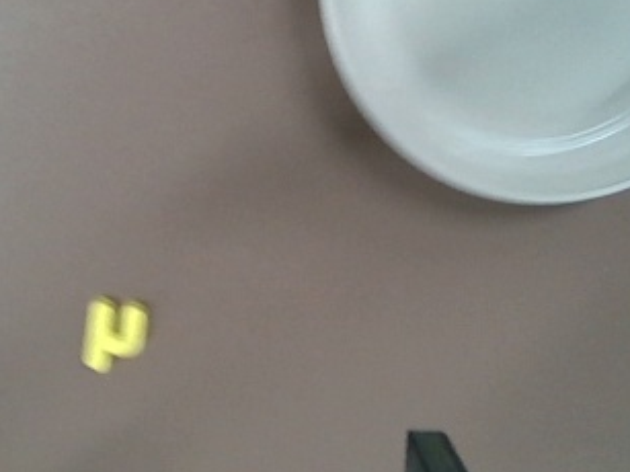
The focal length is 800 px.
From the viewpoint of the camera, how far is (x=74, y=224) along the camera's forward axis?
1.149ft

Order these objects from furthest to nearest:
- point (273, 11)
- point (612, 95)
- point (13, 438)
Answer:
point (13, 438) > point (612, 95) > point (273, 11)

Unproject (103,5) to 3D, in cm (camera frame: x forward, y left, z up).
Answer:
(32.0, 8.9, 9.7)

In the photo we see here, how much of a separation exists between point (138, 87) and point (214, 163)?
0.047 metres

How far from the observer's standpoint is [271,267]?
36.8cm

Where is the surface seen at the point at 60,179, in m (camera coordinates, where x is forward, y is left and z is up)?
(0.343, 0.113, 0.025)

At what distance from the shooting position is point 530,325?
393 mm

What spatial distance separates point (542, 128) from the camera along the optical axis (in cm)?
35.6

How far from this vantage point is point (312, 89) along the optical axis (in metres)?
0.343

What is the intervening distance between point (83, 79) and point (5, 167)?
5.3cm

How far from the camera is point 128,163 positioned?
0.344 m

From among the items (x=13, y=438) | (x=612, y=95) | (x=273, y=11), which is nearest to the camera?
(x=273, y=11)

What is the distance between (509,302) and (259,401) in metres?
0.127

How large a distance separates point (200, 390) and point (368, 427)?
0.084 metres

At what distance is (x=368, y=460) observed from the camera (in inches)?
16.02

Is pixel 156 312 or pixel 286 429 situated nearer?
pixel 156 312

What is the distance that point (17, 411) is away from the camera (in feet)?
1.236

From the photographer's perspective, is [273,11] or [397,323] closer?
[273,11]

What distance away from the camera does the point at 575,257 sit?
0.384m

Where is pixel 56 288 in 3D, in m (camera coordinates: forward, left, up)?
(0.359, 0.119, -0.024)

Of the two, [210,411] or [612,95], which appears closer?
[612,95]

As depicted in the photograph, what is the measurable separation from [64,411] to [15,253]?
8.3cm

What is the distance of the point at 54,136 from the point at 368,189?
141mm
